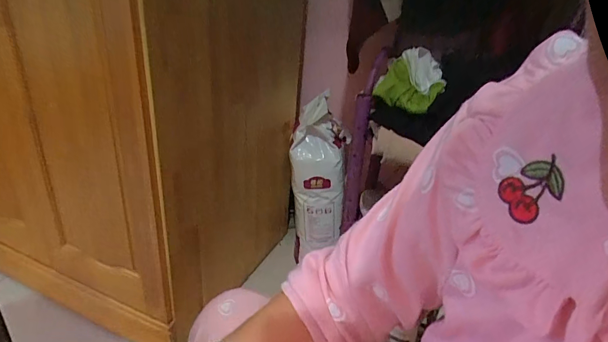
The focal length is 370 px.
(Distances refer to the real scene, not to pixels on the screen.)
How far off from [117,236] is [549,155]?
846 millimetres

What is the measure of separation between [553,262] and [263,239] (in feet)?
4.22

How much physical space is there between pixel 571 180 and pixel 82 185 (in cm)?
89.7

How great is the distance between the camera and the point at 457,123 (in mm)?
256

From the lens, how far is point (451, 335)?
10.48 inches

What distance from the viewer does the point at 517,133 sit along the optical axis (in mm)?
219

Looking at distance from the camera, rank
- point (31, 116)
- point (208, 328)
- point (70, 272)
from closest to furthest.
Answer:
point (208, 328), point (31, 116), point (70, 272)

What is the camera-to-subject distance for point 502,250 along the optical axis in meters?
0.22

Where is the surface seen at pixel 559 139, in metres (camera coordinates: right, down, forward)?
(0.135, -0.017, 0.197)

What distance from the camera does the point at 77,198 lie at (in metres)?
0.85

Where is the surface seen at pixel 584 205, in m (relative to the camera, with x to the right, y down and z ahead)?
(0.135, 0.017, 0.178)

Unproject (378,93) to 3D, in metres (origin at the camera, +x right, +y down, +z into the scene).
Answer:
(0.147, -0.152, 0.730)

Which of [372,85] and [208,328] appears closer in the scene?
[208,328]

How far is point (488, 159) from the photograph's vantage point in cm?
22.8

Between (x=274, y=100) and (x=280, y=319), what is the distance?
0.94 metres

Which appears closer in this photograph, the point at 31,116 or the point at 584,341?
the point at 584,341

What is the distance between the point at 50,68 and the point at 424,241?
0.75 meters

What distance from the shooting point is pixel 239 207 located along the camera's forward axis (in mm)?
1275

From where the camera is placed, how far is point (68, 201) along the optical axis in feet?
2.85

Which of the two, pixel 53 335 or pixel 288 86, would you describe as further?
pixel 288 86

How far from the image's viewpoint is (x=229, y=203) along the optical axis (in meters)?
1.24

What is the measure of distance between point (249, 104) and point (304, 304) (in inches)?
34.23

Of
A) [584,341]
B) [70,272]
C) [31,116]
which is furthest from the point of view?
[70,272]
